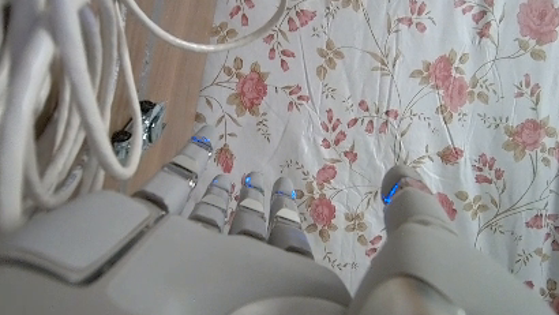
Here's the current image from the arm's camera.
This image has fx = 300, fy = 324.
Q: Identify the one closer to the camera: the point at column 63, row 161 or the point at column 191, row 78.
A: point at column 63, row 161
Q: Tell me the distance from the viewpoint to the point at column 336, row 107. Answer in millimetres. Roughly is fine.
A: 568
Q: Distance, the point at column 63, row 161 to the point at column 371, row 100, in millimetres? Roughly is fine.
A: 530
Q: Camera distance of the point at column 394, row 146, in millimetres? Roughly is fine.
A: 580
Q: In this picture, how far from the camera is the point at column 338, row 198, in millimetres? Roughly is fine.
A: 566
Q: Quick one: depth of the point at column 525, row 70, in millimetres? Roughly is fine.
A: 600
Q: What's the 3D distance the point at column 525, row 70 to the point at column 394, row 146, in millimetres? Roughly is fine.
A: 284
